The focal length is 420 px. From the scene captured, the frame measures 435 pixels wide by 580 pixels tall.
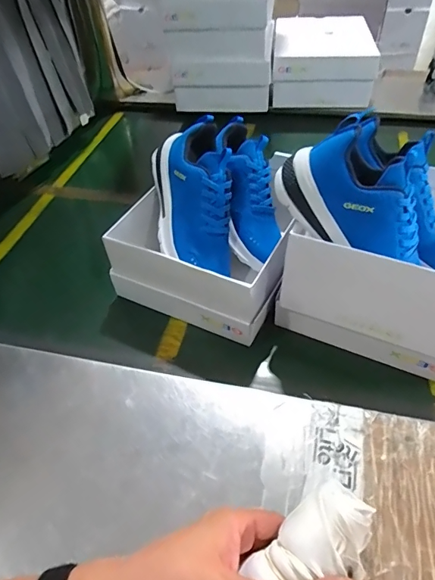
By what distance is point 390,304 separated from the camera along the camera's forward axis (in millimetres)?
491

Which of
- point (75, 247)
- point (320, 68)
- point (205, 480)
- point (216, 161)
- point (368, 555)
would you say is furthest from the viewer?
point (320, 68)

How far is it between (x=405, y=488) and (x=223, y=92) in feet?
2.973

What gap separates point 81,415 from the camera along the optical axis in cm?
48.6

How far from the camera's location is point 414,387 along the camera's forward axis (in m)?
0.530

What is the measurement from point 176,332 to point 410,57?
89.90 inches

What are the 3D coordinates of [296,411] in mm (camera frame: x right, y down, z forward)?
(91, 140, 483)

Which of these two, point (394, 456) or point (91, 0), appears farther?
point (91, 0)

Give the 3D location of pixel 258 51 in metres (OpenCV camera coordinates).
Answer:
(0.089, -0.524, 0.922)

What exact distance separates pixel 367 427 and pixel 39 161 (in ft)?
2.566

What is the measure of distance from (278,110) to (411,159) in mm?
650

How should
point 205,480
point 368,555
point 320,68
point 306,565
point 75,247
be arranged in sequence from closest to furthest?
point 306,565 < point 368,555 < point 205,480 < point 75,247 < point 320,68

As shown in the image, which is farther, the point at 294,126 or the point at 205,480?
the point at 294,126

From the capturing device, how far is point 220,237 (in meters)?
0.613

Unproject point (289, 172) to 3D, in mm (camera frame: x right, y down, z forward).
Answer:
(85, -141, 503)

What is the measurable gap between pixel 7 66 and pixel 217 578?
844mm

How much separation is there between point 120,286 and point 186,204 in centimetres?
15.5

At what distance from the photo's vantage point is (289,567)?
266mm

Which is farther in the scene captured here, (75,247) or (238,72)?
(238,72)

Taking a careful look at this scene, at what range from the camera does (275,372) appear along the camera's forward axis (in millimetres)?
560

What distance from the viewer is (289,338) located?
0.580m

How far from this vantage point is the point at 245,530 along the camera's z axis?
283 millimetres

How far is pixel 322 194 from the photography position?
48.5 cm
